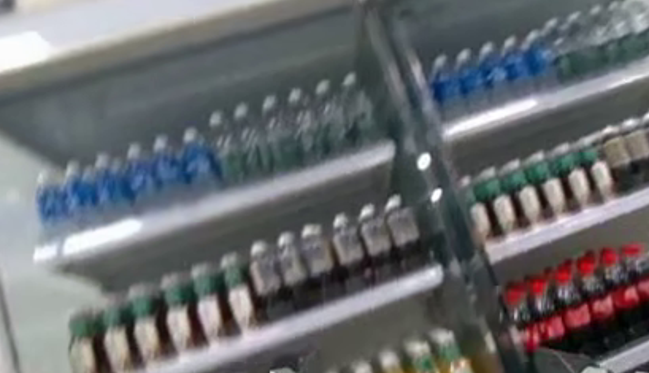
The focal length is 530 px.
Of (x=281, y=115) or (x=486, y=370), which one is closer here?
(x=486, y=370)

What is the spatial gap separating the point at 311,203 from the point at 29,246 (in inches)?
27.00

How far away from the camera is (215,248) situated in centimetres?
150.2

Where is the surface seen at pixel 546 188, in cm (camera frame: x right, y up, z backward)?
(58.6, -0.3, -131.9)

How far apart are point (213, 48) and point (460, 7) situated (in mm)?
676

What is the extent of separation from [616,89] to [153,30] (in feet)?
4.056

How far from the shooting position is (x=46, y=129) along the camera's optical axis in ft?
4.640

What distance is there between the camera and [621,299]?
1210 millimetres

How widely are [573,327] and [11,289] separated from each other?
127.4 centimetres

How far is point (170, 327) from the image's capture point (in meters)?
1.245

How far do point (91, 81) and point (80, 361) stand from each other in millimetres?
643

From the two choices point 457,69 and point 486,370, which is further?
point 457,69

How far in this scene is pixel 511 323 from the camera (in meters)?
1.101

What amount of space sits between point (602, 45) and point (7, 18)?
1.501 meters

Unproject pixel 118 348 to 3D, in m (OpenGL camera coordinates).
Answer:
(-0.466, -0.372, -1.239)

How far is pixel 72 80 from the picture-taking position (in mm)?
1310

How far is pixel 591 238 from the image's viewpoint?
5.127 ft

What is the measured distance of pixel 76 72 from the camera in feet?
4.260

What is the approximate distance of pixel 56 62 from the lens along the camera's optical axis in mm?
1267

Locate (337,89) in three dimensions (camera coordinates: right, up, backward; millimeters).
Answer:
(43, 273, -1535)

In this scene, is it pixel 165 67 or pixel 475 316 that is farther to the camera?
pixel 165 67
